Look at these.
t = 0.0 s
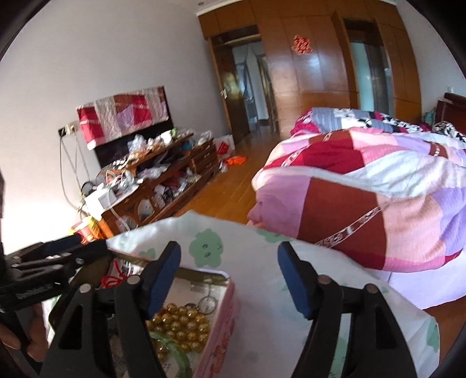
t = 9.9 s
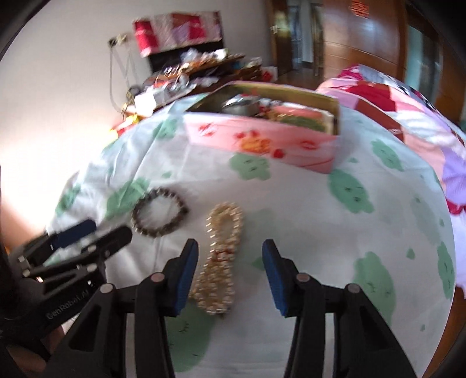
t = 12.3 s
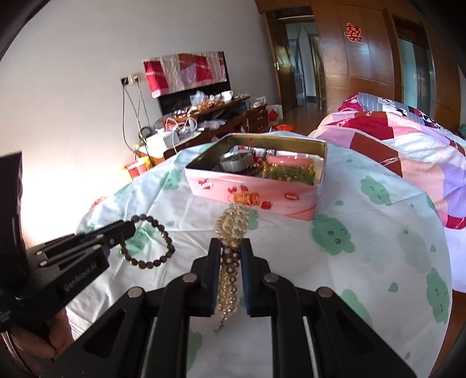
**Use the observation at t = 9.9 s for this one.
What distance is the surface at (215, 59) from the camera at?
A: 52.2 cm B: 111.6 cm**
B

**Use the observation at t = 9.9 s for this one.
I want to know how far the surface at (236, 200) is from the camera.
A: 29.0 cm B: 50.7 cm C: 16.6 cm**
C

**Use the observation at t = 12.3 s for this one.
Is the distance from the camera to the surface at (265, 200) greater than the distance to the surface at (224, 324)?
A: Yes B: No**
A

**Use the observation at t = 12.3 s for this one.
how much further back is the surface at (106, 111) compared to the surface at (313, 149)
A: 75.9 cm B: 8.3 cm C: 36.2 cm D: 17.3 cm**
A

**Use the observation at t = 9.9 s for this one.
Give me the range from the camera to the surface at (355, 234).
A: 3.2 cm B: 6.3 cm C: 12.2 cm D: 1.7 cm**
C

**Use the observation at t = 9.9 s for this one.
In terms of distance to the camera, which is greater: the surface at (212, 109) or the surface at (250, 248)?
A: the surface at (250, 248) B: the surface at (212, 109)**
B

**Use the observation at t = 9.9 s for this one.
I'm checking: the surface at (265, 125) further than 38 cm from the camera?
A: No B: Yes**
A

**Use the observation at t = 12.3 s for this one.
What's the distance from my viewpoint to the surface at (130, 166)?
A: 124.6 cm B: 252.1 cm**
A

